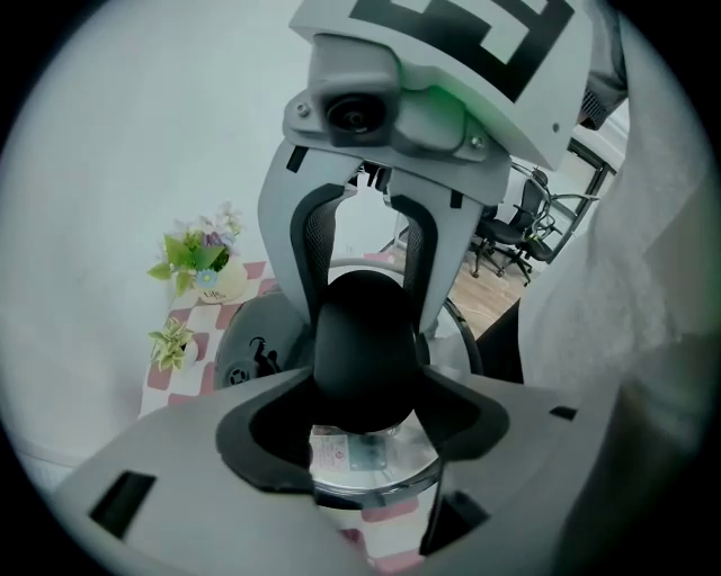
Of point 301,377 and point 232,146, the lower depth value goes to point 301,377.
Point 344,164 lies at roughly seventy-eight millimetres from the camera.
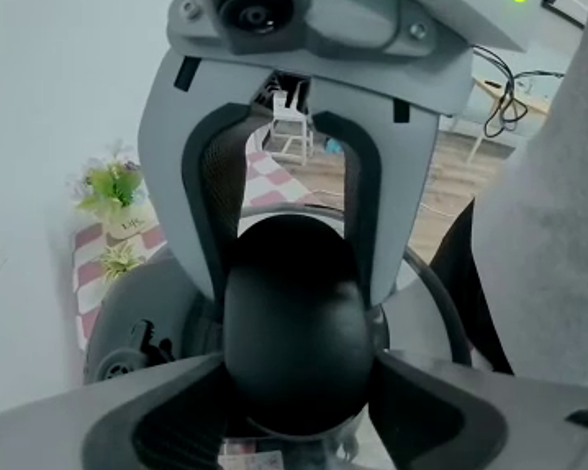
Of the rounded black side handle located at 297,320 and point 344,82, the lower depth value goes to point 344,82.
Point 177,236 lies at roughly ninety-five millimetres from the camera.
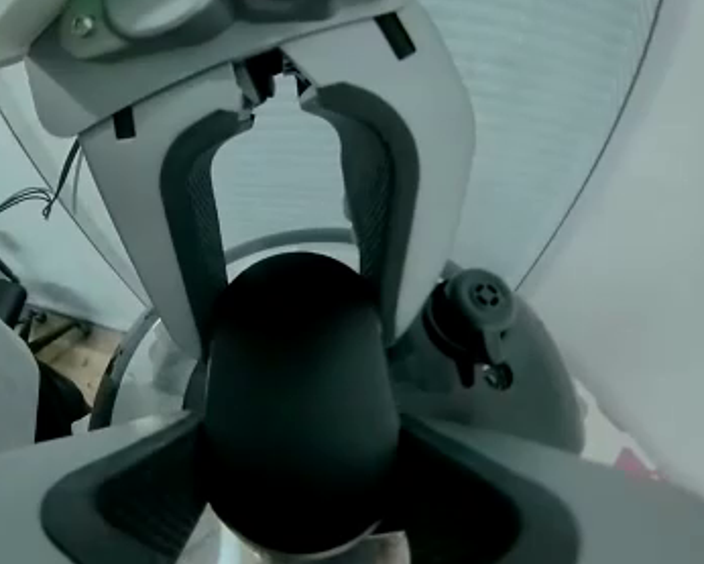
Of the valve knob located at 483,316 and point 110,145, the lower depth value goes to point 110,145.
Point 45,98 lies at roughly forty-seven millimetres from the camera.
